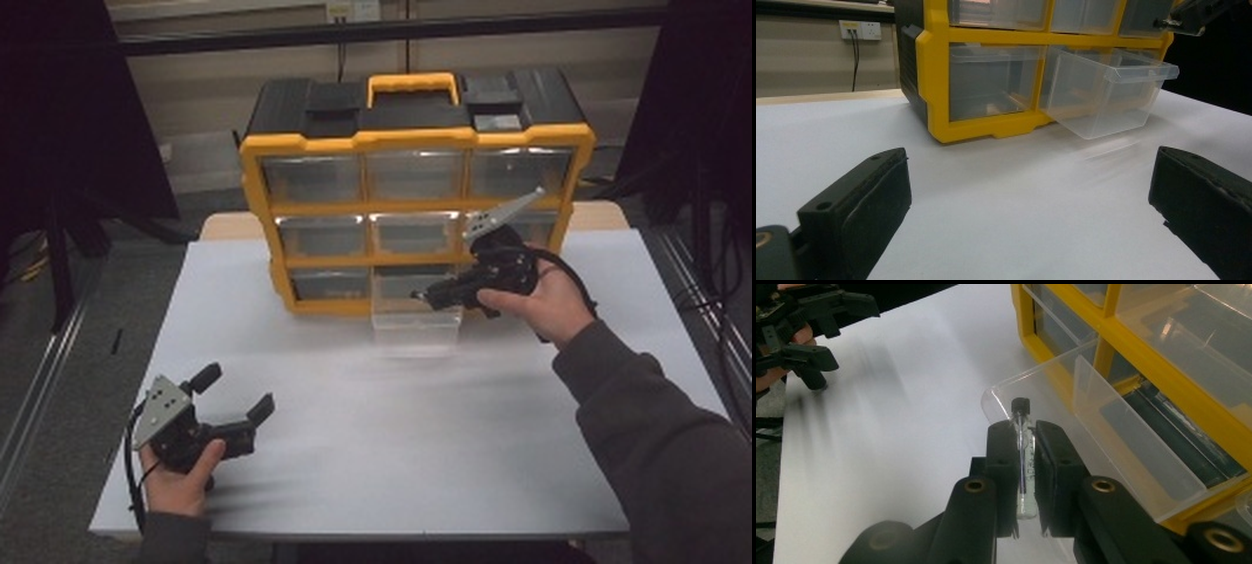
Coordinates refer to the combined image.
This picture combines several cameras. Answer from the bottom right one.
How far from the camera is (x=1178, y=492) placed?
0.499ft

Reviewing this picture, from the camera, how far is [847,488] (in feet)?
0.91

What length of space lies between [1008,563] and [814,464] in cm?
24.3

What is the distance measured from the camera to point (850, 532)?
25.0 centimetres

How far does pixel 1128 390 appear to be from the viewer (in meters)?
0.26

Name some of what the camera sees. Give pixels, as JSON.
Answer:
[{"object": "glass vial", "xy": [1023, 464]}]

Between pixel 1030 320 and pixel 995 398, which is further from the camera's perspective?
pixel 1030 320

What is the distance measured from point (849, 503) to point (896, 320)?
0.30 m

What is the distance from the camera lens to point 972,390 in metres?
0.32

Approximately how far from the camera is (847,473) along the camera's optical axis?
0.937 ft

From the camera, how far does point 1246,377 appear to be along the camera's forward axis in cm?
11.7

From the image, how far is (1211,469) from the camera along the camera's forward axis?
223 millimetres

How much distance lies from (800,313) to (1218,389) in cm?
37.3

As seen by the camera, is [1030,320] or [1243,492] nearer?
[1243,492]

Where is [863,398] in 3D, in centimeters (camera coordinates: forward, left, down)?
(34.2, 18.1, -3.2)

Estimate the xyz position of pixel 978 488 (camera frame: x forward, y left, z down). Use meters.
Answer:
(0.067, 0.006, 0.016)

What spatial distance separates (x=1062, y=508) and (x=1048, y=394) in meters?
0.15

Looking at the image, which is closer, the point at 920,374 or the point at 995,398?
the point at 995,398
